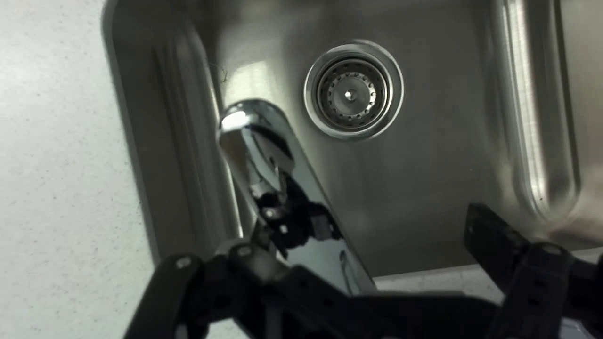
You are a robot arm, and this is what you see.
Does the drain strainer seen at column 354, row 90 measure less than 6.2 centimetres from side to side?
no

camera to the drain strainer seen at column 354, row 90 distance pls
~42.1 centimetres

